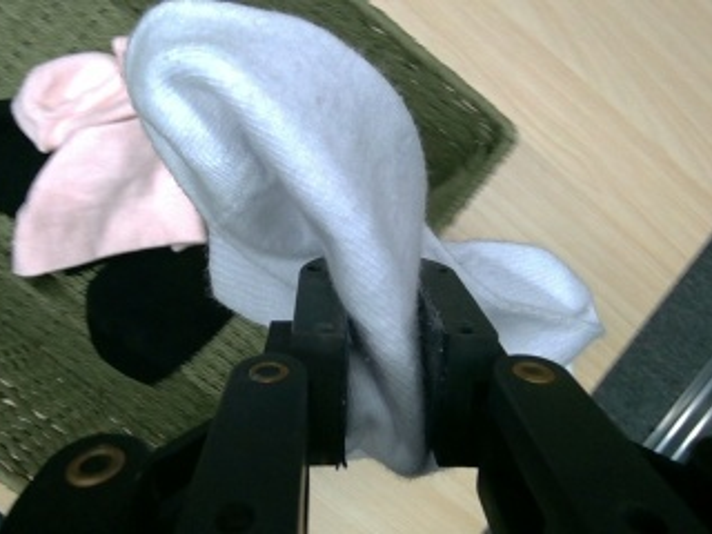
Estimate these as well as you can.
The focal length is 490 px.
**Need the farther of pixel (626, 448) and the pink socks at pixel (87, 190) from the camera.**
The pink socks at pixel (87, 190)

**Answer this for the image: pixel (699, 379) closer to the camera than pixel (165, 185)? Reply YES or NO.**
NO

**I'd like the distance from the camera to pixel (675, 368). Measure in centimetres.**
106.3 cm

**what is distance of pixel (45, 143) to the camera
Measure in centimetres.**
27.9 cm

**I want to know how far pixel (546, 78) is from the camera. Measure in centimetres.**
34.1 cm

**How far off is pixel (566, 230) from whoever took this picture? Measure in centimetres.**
34.7 cm

